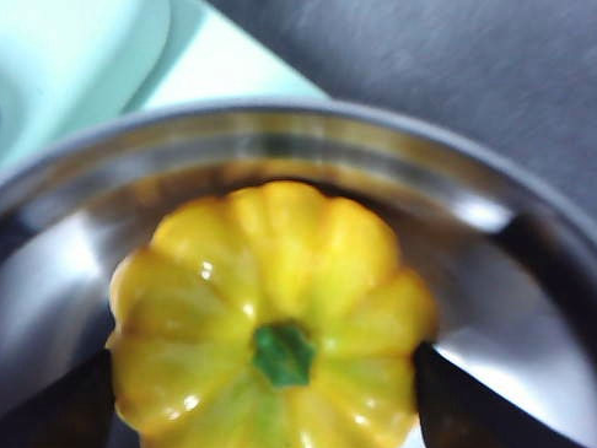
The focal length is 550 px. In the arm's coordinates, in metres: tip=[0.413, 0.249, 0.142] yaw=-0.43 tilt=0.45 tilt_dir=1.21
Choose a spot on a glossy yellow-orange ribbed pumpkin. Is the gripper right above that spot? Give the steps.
Glossy yellow-orange ribbed pumpkin: pixel (270, 431)
Going straight down, the gripper lands at: (267, 366)
Error right in the image: about 0.001 m
Error up in the image: about -0.013 m
Image right, in the arm's axes = (cos(yaw), sin(yaw)) = (cos(-0.43), sin(-0.43)) = (0.909, -0.417)
Image up, in the arm's axes = (-sin(yaw), cos(yaw)) = (0.417, 0.909)
Move = error right * image right + error up * image up = 0.001 * (0.909, -0.417) + (-0.013) * (0.417, 0.909) = (-0.005, -0.012) m
Target = tip + move = (0.413, 0.249) + (-0.005, -0.012) = (0.408, 0.237) m
Length of the move = sqrt((-0.005)^2 + (-0.012)^2) = 0.013 m
Lined up (within 0.02 m)? 0.013 < 0.02, so yes
